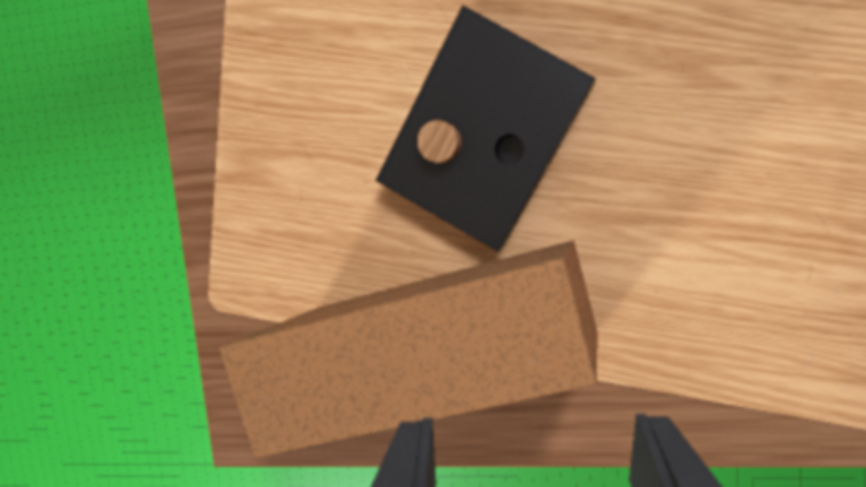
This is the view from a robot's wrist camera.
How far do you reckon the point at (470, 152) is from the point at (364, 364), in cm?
15.5 centimetres
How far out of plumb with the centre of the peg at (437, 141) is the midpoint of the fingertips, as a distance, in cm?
12.0 centimetres
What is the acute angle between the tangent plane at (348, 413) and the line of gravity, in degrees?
90 degrees
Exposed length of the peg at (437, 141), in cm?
1.3 centimetres
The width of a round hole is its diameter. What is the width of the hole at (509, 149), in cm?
1.9 centimetres
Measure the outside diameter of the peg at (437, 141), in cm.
2.4 centimetres
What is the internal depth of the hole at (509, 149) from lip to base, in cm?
1.7 centimetres
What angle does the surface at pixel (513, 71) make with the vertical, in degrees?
90 degrees
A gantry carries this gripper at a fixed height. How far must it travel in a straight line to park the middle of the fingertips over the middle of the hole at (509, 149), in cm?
9.1 centimetres
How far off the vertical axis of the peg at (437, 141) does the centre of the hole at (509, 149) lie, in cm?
4.3 centimetres
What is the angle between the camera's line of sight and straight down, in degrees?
15 degrees
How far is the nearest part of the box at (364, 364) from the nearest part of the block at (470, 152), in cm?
0.6 centimetres
